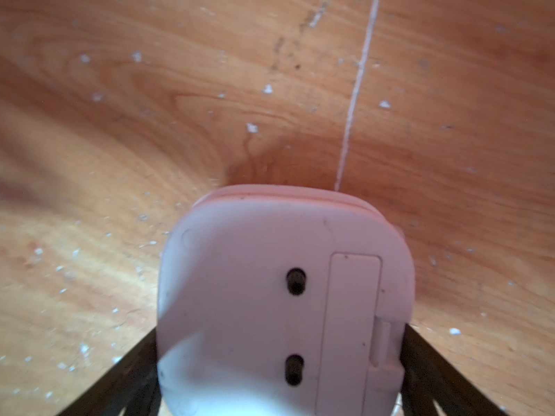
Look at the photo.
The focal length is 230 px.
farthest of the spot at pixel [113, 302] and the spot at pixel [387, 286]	The spot at pixel [113, 302]
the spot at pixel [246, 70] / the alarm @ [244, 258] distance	8 centimeters
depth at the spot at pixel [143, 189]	12 centimeters
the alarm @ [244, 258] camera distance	8 centimeters
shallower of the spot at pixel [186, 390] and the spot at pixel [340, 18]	The spot at pixel [186, 390]
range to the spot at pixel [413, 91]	11 centimeters
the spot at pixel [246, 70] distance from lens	11 centimeters
